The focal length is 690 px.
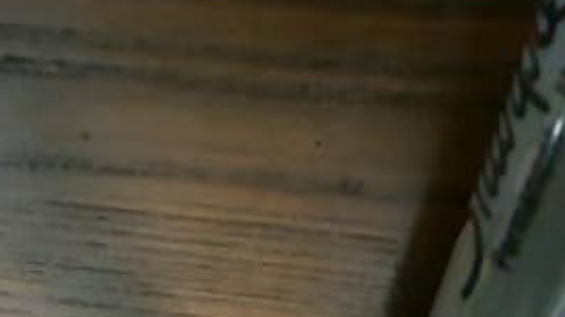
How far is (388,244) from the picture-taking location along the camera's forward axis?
0.222 ft

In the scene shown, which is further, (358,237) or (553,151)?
(358,237)

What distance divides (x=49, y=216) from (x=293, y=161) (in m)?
0.03

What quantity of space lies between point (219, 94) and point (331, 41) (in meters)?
0.01

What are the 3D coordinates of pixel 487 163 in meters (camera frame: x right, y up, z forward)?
(0.017, 0.000, 0.055)

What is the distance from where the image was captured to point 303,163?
64 mm

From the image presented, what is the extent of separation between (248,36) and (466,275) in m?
0.03

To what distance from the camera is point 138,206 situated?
0.233 ft

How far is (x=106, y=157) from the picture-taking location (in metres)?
0.07

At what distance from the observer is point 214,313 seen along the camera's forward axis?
0.261 feet

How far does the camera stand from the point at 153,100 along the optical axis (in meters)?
0.06

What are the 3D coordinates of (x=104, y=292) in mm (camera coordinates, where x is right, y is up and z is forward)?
(-20, -16, 81)

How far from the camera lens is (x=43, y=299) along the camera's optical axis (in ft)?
0.27

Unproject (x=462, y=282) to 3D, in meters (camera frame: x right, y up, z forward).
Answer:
(0.016, -0.011, 0.059)

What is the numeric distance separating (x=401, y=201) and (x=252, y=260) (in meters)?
0.02

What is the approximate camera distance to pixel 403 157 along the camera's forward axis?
61 millimetres

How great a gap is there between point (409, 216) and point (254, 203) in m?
0.01

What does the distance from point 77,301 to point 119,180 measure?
0.02 m

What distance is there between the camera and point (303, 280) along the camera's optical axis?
73 mm
